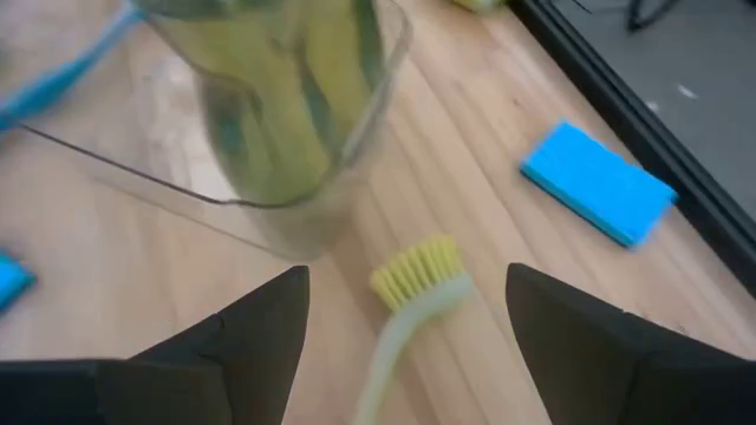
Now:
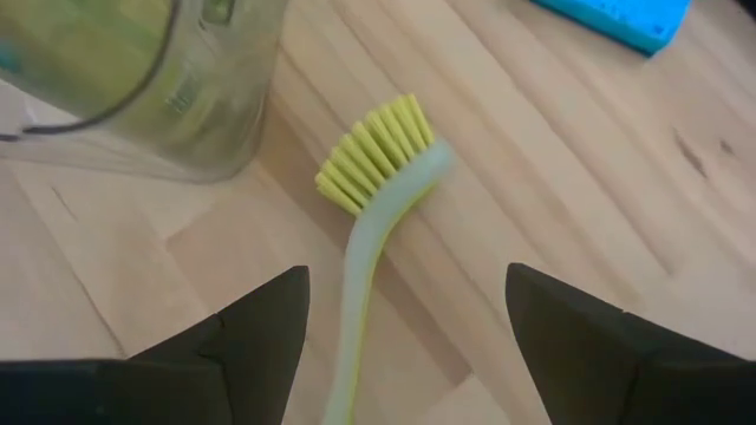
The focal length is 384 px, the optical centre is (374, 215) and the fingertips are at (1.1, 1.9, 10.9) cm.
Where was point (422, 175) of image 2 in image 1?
[449, 293]
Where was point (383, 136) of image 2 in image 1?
[427, 259]
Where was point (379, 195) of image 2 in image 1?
[415, 299]
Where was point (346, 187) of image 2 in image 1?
[393, 287]
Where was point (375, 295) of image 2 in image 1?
[393, 380]
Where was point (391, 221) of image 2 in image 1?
[419, 320]
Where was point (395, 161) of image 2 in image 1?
[432, 278]
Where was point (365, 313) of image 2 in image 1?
[383, 391]
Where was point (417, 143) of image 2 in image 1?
[450, 270]
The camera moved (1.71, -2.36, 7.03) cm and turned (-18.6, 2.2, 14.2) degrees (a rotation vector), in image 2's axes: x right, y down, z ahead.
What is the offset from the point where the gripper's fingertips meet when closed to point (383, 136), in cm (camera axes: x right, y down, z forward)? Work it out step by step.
Match in image 1: (427, 259)
Lens distortion: small
With the camera's turn undone = (427, 259) rotated by (18.6, -2.2, -14.2) degrees = (407, 121)
Shift in x = 407 - 383 = 24 px
Pixels from centre = 407 - 374 = 33 px
Depth = (focal length · move right - pixels from centre · move ahead) / shift = (384 · 1.71 - 33 · 7.03) / 24 = (656.64 - 231.99) / 24 = 424.65 / 24 = 17.7 cm
Right of the camera = (x - centre x) · depth / focal length = (383 - 374) · 17.7 / 384 = 0.4 cm
Down from the camera = (y - centre y) · depth / focal length = (136 - 215) · 17.7 / 384 = -3.6 cm
Offset = (right, down, depth) - fingertips = (0.4, -3.6, 17.7) - (1.1, 1.9, 10.9) = (-0.7, -5.5, 6.8) cm
Is that point where the fingertips would close? no
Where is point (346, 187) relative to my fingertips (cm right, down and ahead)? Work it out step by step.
Match in image 1: (393, 287)
Lens distortion: small
With the camera's turn undone = (393, 287) rotated by (18.6, -2.2, -14.2) degrees = (380, 157)
Shift in x = 380 - 346 = 34 px
Pixels from centre = 380 - 374 = 6 px
Depth = (focal length · move right - pixels from centre · move ahead) / shift = (384 · 1.71 - 6 · 7.03) / 34 = (656.64 - 42.18) / 34 = 614.46 / 34 = 18.1 cm
Right of the camera = (x - centre x) · depth / focal length = (346 - 374) · 18.1 / 384 = -1.3 cm
Down from the camera = (y - centre y) · depth / focal length = (187 - 215) · 18.1 / 384 = -1.3 cm
Offset = (right, down, depth) - fingertips = (-1.3, -1.3, 18.1) - (1.1, 1.9, 10.9) = (-2.4, -3.2, 7.2) cm
Is that point where the fingertips would close? no
